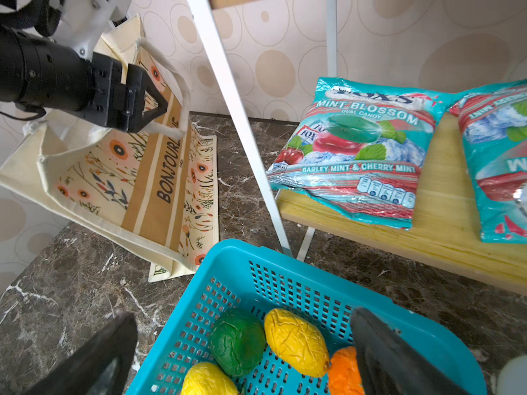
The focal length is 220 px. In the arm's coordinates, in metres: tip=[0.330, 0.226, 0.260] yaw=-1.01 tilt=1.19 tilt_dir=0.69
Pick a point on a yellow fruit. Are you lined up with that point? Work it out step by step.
Yellow fruit: pixel (293, 338)
Spot straight below the gripper: (295, 366)
Offset right in the image: about 0.003 m
Offset up in the image: about 0.024 m
Image right, in the arm's axes = (cos(yaw), sin(yaw)) = (cos(-1.01), sin(-1.01)) = (0.532, -0.847)
Image up, in the arm's axes = (-sin(yaw), cos(yaw)) = (0.847, 0.532)
Move = offset right * image right + offset up * image up = 0.003 * (0.532, -0.847) + 0.024 * (0.847, 0.532) = (0.022, 0.010) m
Goal = tip + move = (0.330, 0.226) + (0.022, 0.010) = (0.352, 0.236) m
Distance to move = sqrt(0.022^2 + 0.010^2) = 0.024 m
Lined up (within 0.02 m)? 0.024 >= 0.02, so no
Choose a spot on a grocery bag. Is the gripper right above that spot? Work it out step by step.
Grocery bag: pixel (133, 185)
Spot straight below the gripper: (295, 366)
Offset right in the image: about -0.198 m
Offset up in the image: about 0.204 m
Image right, in the arm's axes = (cos(yaw), sin(yaw)) = (cos(-1.01), sin(-1.01)) = (0.532, -0.847)
Image up, in the arm's axes = (-sin(yaw), cos(yaw)) = (0.847, 0.532)
Move = offset right * image right + offset up * image up = -0.198 * (0.532, -0.847) + 0.204 * (0.847, 0.532) = (0.067, 0.276) m
Goal = tip + move = (0.330, 0.226) + (0.067, 0.276) = (0.397, 0.502) m
Distance to move = sqrt(0.067^2 + 0.276^2) = 0.284 m
Lined up (within 0.02 m)? 0.284 >= 0.02, so no
